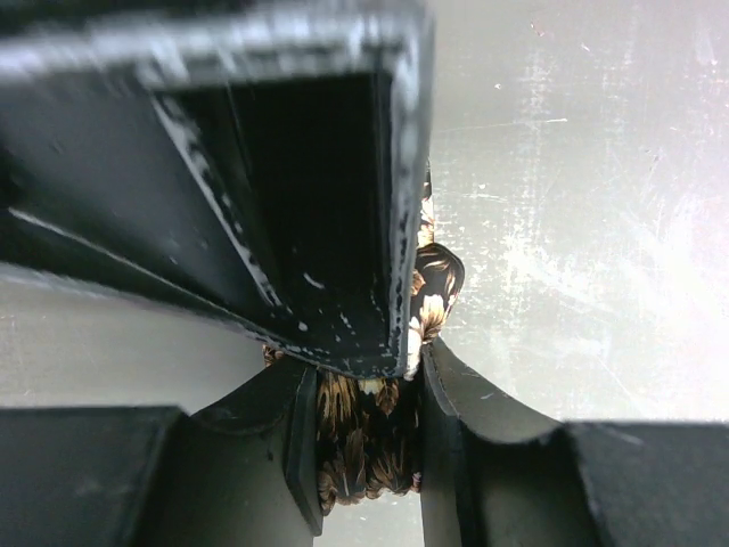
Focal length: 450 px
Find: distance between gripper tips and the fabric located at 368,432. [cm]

About 4.6 cm

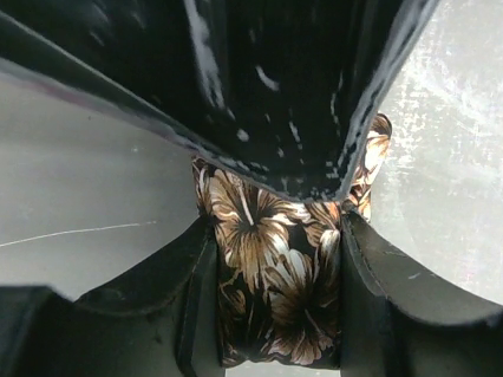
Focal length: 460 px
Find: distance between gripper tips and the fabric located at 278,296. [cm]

About 4.8 cm

